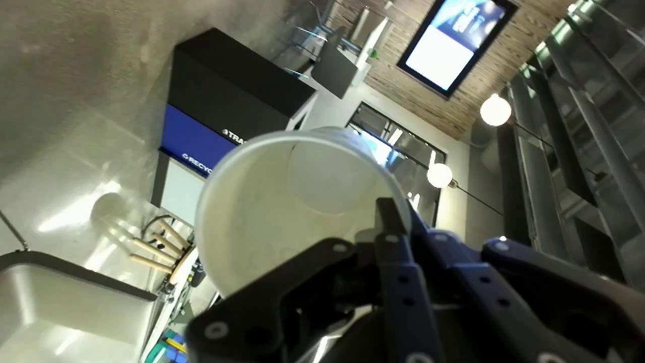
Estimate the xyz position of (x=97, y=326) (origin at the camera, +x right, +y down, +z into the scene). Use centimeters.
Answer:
(-75.8, 47.8, 123.2)

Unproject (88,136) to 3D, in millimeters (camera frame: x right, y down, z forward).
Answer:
(-1041, -205, 1630)

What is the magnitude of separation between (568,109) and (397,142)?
1.71 meters

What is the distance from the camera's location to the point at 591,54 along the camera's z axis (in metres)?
3.26

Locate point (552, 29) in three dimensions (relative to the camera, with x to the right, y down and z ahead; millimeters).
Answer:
(2178, -1475, 3554)

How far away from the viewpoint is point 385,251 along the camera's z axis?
118 mm

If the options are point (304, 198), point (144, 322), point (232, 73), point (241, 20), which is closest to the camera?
point (304, 198)

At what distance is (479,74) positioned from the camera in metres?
3.96

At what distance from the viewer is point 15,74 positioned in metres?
1.16

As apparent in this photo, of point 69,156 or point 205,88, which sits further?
point 205,88

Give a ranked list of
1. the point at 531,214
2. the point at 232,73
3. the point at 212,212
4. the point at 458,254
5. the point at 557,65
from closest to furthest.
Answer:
the point at 458,254
the point at 212,212
the point at 232,73
the point at 531,214
the point at 557,65

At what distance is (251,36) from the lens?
254.0cm

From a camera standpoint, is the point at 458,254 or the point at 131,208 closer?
the point at 458,254

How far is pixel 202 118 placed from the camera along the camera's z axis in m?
2.03

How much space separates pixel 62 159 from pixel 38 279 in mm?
662

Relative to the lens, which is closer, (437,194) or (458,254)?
(458,254)

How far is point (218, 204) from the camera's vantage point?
175mm

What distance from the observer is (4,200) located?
1.40 metres

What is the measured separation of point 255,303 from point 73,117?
1735mm

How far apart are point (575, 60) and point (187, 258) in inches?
151.32

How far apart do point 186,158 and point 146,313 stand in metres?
1.23

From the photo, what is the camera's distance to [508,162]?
3.21 m

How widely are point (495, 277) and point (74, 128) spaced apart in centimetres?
180.7
